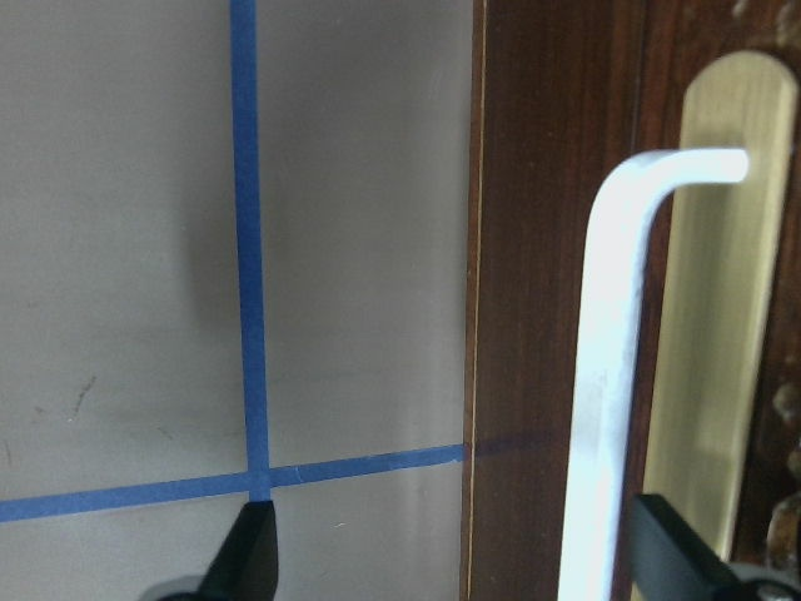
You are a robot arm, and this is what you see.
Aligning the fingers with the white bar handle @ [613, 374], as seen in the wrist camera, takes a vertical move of 1.7 inches up.
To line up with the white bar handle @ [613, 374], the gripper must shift right.
